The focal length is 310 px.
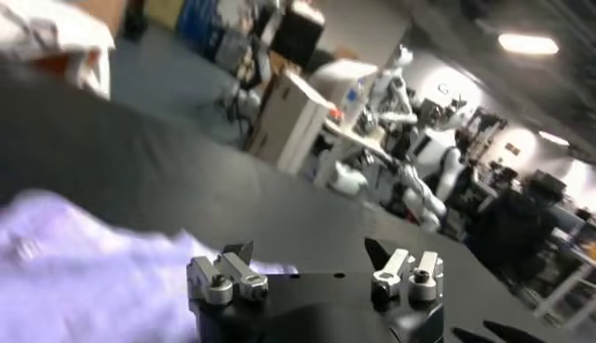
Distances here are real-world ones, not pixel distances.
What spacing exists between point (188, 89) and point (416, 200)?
115.89 inches

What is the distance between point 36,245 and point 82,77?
988 millimetres

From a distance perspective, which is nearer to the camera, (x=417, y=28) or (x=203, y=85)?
(x=203, y=85)

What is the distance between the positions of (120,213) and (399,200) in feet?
7.942

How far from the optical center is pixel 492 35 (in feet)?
17.187

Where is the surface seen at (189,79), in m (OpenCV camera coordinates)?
(-1.483, -1.254, 4.143)

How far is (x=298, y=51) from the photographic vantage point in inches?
84.39

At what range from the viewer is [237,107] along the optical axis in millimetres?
3699

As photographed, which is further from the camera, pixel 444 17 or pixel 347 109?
pixel 444 17

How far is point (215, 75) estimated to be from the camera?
16.648 feet

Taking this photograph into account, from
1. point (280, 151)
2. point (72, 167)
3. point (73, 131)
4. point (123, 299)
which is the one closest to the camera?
point (123, 299)

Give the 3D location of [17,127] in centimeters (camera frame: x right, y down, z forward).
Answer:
(-33.8, -5.4, 36.4)

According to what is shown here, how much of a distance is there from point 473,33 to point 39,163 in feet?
21.311

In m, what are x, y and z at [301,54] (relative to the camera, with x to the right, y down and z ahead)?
(0.019, -0.822, 2.138)

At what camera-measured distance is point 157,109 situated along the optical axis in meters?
2.771

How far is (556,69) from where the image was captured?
4.718m

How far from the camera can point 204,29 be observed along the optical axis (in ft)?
19.784

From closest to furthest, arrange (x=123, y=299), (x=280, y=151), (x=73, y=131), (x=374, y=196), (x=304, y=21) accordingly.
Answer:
(x=123, y=299) → (x=73, y=131) → (x=280, y=151) → (x=304, y=21) → (x=374, y=196)

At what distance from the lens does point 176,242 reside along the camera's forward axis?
0.331 metres

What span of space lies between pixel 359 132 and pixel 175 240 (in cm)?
142.4

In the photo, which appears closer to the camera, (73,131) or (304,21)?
(73,131)

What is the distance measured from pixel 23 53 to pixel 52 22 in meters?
0.141

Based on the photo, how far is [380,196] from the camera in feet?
12.723
